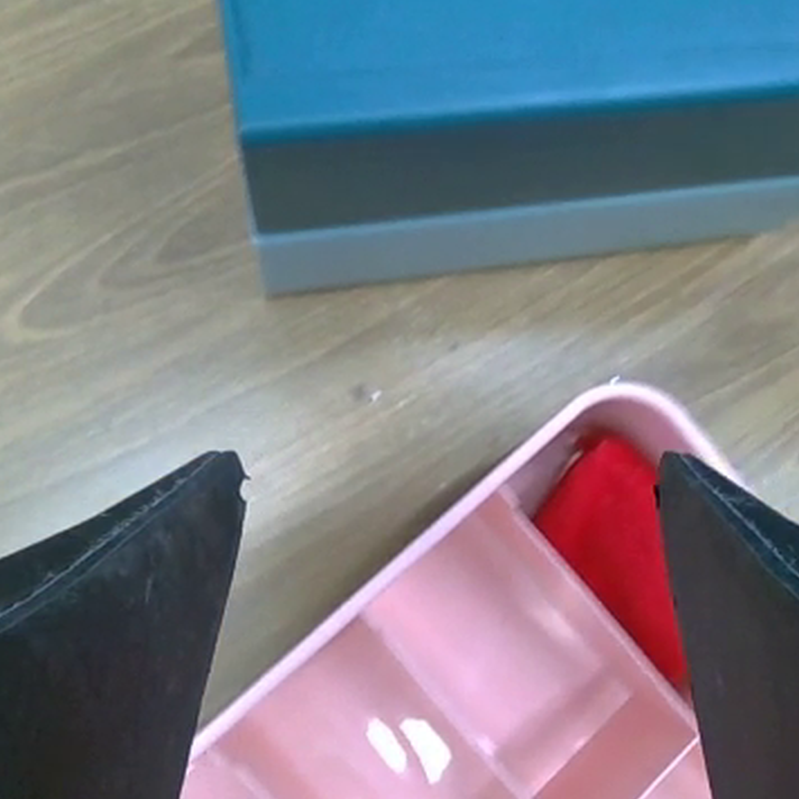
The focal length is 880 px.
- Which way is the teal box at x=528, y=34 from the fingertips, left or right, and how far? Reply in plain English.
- 19 millimeters to the right to line up with the teal box at x=528, y=34.
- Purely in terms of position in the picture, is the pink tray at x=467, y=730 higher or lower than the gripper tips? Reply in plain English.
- In the picture, the pink tray at x=467, y=730 appears lower than the gripper tips.
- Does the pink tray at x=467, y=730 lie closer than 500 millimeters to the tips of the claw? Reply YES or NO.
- YES.
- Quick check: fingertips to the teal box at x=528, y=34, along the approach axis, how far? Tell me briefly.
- 130 millimeters.
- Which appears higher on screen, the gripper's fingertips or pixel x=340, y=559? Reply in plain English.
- The gripper's fingertips are higher in the photo.
